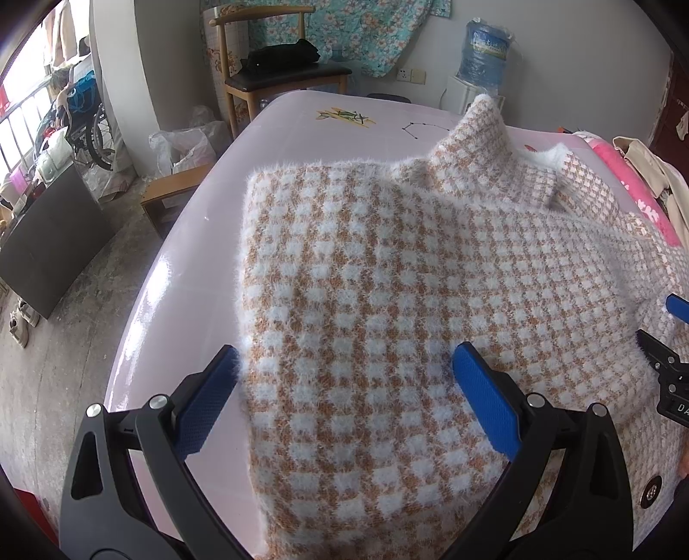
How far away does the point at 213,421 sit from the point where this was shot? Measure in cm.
7.6 cm.

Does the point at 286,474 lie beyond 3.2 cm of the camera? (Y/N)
Y.

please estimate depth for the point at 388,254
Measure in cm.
12.0 cm.

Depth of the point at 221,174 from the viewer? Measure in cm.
20.4 cm.

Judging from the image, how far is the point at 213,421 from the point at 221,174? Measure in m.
0.201 m.

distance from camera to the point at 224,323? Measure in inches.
4.9 in.

